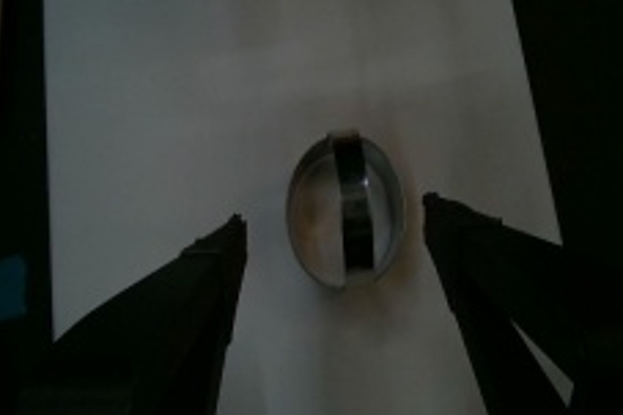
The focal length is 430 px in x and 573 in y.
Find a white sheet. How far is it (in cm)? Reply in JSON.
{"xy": [251, 50], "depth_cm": 26.9}
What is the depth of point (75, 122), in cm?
26.0
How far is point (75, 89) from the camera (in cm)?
26.3
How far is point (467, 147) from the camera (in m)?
0.26
